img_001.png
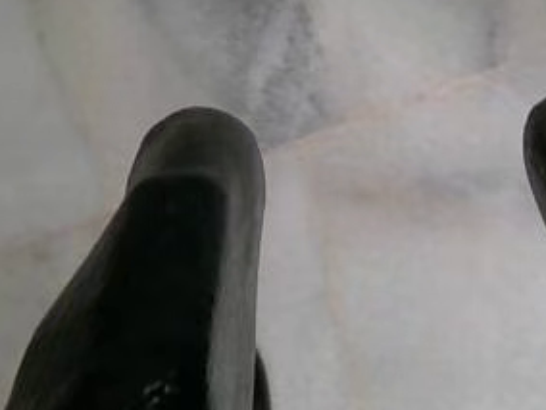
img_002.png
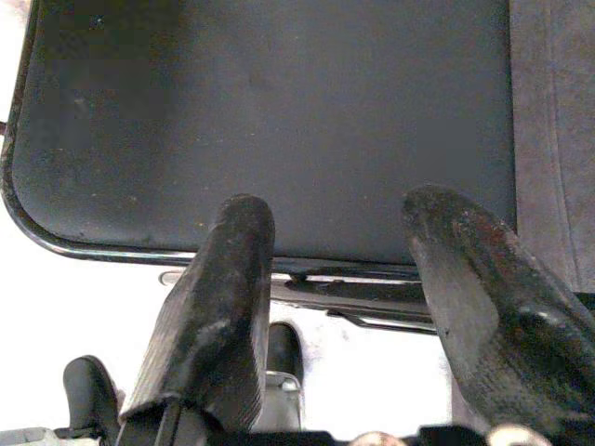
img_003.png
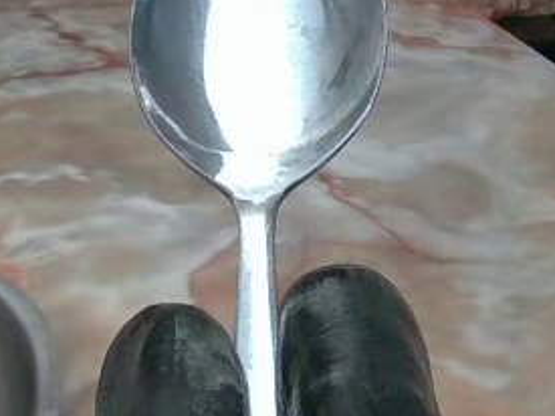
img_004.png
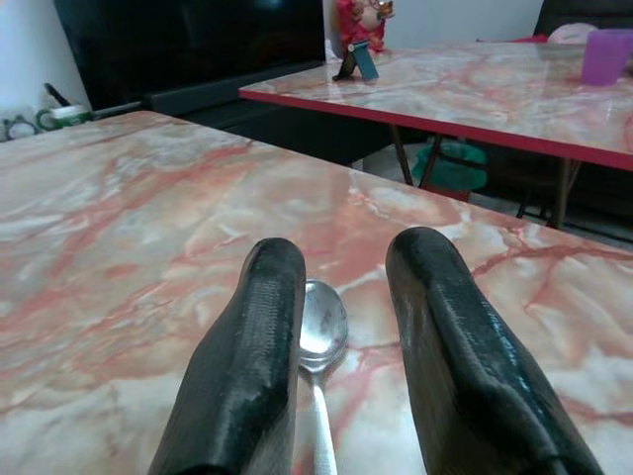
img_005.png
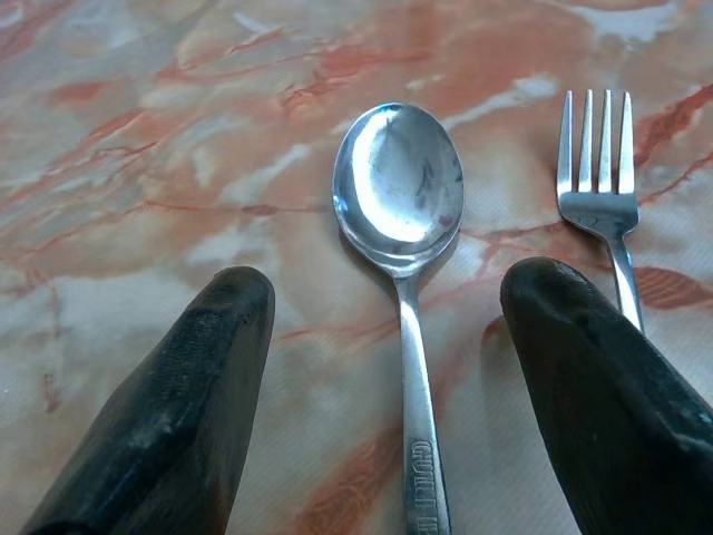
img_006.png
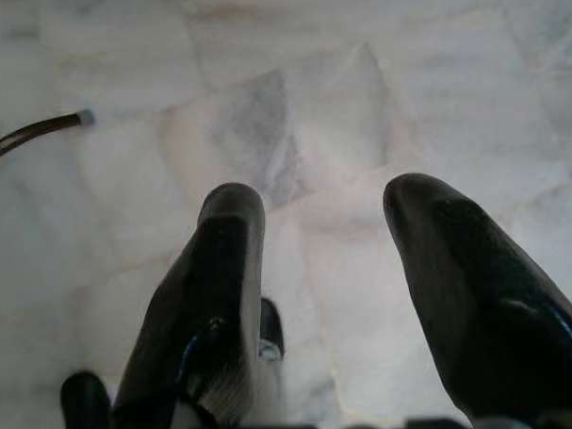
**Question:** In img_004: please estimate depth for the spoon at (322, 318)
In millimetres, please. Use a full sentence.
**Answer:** Looking through the camera, the spoon at (322, 318) is about 238mm away.

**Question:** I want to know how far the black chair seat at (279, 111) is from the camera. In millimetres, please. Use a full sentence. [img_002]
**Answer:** Looking through the camera, the black chair seat at (279, 111) is about 291mm away.

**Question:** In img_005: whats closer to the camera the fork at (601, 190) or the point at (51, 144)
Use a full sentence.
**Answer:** Of the point at (51, 144) and the fork at (601, 190), the one nearer the lens is the fork at (601, 190).

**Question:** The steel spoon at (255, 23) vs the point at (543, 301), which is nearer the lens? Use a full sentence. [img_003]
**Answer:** Of the steel spoon at (255, 23) and the point at (543, 301), the shallower in depth is the steel spoon at (255, 23).

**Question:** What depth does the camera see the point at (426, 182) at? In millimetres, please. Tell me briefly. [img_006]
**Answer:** Measured from the camera, the point at (426, 182) is 90mm away.

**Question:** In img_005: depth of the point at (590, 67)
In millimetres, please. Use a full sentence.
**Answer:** The camera's distance to the point at (590, 67) comes out to 188mm.

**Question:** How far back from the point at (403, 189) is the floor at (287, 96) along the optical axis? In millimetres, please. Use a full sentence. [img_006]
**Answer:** Seen from the camera, the floor at (287, 96) lies further off than the point at (403, 189) by about 607mm.

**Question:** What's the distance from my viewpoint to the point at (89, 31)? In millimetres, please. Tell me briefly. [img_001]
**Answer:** The point at (89, 31) is at a depth of 682mm.

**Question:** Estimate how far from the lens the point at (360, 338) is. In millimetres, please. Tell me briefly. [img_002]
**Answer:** The point at (360, 338) is at a depth of 656mm.

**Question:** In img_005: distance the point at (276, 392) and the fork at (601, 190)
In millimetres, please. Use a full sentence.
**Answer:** The fork at (601, 190) lies at a distance from the point at (276, 392) of about 120mm.

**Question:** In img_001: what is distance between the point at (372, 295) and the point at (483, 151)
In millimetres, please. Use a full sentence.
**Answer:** The segment joining the point at (372, 295) and the point at (483, 151) has a length of 158mm.

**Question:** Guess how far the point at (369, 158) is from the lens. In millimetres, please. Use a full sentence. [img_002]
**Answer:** The range from the camera to the point at (369, 158) is 287mm.

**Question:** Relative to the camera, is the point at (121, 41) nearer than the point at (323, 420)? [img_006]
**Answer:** no

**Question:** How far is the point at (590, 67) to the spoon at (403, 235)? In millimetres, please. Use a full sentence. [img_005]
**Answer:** The actual distance between the point at (590, 67) and the spoon at (403, 235) is close to 124mm.

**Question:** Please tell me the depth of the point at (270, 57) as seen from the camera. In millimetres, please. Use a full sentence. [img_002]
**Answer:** Relative to the camera, the point at (270, 57) sits at a depth of 298mm.

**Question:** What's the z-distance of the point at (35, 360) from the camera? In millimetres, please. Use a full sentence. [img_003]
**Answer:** Relative to the camera, the point at (35, 360) sits at a depth of 218mm.

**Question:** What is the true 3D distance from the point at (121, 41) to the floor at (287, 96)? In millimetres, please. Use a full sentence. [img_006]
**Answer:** As the crow flies, the point at (121, 41) to the floor at (287, 96) is 353mm.

